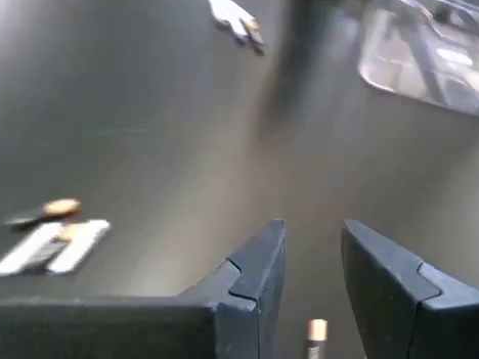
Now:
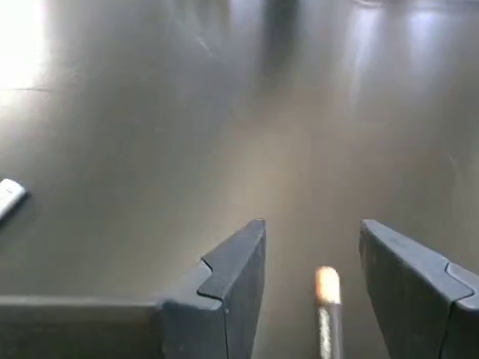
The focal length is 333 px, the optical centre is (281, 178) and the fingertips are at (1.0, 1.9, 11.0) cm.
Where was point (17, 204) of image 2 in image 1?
[103, 237]
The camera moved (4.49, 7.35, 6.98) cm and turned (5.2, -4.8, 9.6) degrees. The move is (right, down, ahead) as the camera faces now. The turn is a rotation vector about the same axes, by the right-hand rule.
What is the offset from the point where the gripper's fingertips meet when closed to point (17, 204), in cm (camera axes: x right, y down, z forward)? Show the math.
Same point in image 1: (103, 237)
Lens distortion: small
With the camera's turn undone = (103, 237) rotated by (-5.2, 4.8, -9.6) degrees = (148, 292)
Shift in x = 148 - 17 = 131 px
Pixels from centre = 148 - 281 = -133 px
Depth = (focal length * move right - pixels from centre * move ahead) / shift = (333 * 4.49 - (-133) * 6.98) / 131 = (1495.17 - (-928.34)) / 131 = 2423.51 / 131 = 18.5 cm
Right of the camera ≈ -14.9 cm
Down from the camera ≈ 1.4 cm
From the fingertips = (right, down, depth) - fingertips = (-14.9, 1.4, 18.5) - (1.0, 1.9, 11.0) = (-15.9, -0.5, 7.5) cm
Is that point where the fingertips would close? no
